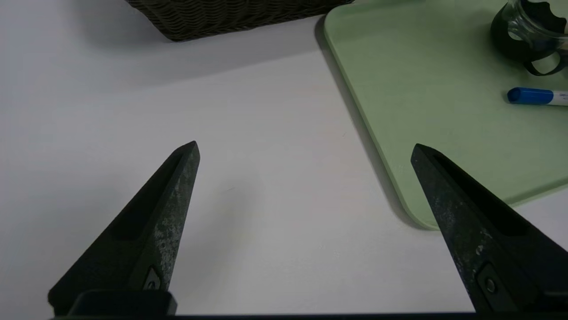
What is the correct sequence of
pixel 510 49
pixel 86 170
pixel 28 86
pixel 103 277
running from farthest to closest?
pixel 510 49 → pixel 28 86 → pixel 86 170 → pixel 103 277

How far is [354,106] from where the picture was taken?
0.994 feet

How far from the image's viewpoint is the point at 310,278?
239 millimetres

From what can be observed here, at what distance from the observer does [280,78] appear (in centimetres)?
30.8

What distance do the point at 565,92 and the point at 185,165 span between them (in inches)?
15.77

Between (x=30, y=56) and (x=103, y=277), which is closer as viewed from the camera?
(x=103, y=277)

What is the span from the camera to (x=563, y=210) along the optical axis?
0.275 meters

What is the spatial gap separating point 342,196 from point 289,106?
10.6 centimetres

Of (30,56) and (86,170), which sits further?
(30,56)

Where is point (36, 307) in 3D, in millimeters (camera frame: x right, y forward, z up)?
(-189, 218, -111)

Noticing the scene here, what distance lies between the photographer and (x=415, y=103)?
1.004ft

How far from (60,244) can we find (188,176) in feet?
0.662

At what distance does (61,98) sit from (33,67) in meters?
0.051

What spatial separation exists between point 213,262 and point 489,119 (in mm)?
316

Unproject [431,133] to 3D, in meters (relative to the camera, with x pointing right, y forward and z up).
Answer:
(0.153, 0.294, 0.029)

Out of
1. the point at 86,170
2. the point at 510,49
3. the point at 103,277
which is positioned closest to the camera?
the point at 103,277

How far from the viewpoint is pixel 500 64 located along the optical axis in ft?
1.088

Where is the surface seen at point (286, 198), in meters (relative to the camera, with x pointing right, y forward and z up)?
(0.003, 0.262, -0.034)

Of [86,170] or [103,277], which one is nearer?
[103,277]

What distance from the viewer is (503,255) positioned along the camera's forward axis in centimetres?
7.2

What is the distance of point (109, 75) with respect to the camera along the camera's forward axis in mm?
295

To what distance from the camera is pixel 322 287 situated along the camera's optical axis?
23.7 centimetres

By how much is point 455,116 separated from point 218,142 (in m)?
0.251
